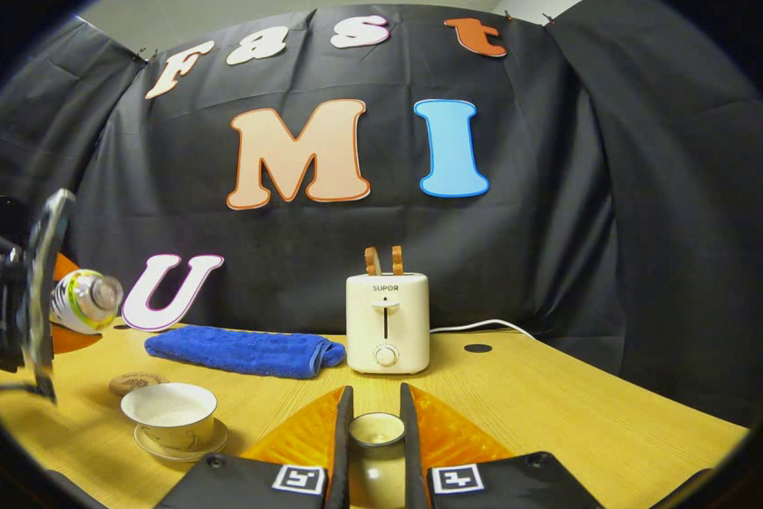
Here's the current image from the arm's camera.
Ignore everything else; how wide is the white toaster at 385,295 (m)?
Best guess: 0.13m.

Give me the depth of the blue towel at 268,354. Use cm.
46cm, roughly.

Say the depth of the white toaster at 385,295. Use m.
I'd estimate 0.43m.

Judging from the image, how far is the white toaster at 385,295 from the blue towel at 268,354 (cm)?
The distance is about 24cm.

